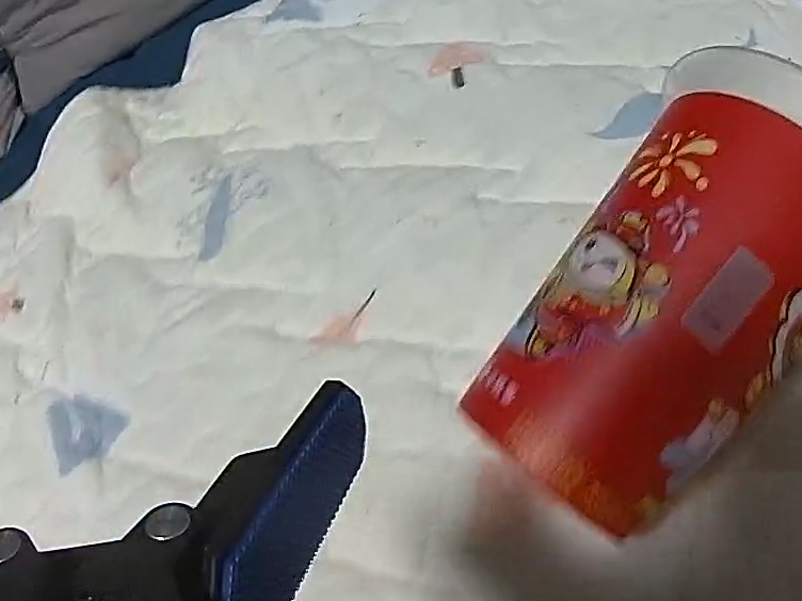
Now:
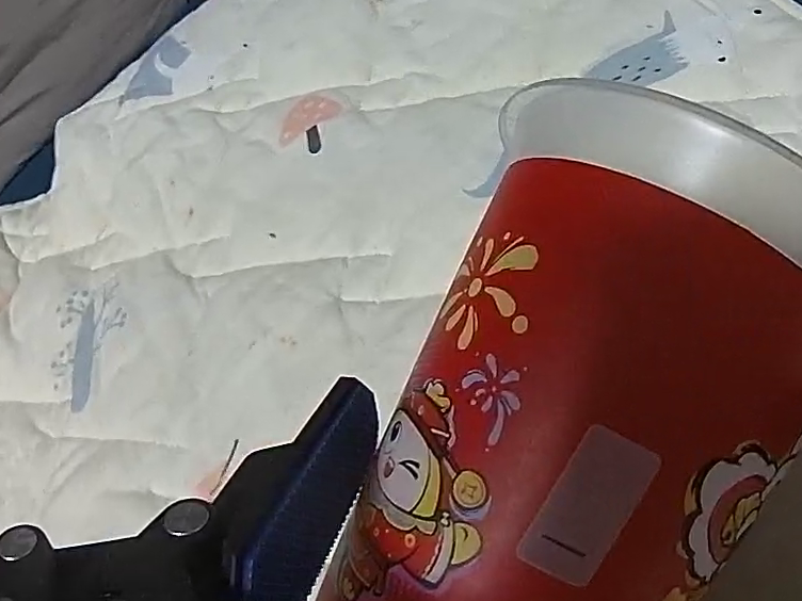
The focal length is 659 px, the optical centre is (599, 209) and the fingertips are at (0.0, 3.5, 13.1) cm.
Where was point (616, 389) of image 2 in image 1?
[757, 226]
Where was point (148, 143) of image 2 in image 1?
[299, 56]
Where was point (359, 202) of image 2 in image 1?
[496, 129]
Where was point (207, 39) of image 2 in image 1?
out of view
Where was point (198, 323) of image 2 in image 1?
[343, 200]
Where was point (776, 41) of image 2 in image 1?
out of view
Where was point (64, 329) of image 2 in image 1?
[196, 195]
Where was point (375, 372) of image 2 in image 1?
[508, 252]
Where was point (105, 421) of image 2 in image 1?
[235, 271]
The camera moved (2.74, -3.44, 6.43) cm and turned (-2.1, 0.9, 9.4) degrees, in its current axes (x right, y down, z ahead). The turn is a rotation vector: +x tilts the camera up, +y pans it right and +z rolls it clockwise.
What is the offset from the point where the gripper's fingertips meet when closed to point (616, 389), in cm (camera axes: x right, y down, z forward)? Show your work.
Same point in image 1: (757, 226)
Lens distortion: small
Corrected for the turn = (757, 226) rotated by (2.1, -0.9, -9.4) degrees = (745, 177)
Shift in y = 177 - 389 = -212 px
Pixels from centre = 177 - 209 = -32 px
Depth = (focal length * move down - pixels from centre * move ahead) / shift = (659 * (-3.44) - (-32) * 6.43) / (-212) = (-2266.96 - (-205.76)) / (-212) = -2061.2 / (-212) = 9.7 cm
Right of the camera = (x - centre x) * depth / focal length = (616 - 599) * 9.7 / 659 = 0.3 cm
Down from the camera = (y - centre y) * depth / focal length = (389 - 209) * 9.7 / 659 = 2.6 cm
From the fingertips = (right, down, depth) - fingertips = (0.3, 2.6, 9.7) - (0.0, 3.5, 13.1) = (0.3, -0.9, -3.4) cm
Would the fingertips close on that exact spot? maybe
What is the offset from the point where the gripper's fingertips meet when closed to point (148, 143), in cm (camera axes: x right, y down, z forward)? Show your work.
Same point in image 1: (299, 56)
Lens distortion: too large to triangulate
Depth: about 24.7 cm
Right of the camera: about -20.5 cm
Down from the camera: about -3.0 cm
From the fingertips = (right, down, depth) - fingertips = (-20.5, -3.0, 24.7) - (0.0, 3.5, 13.1) = (-20.5, -6.5, 11.6) cm
Would the fingertips close on that exact spot? no
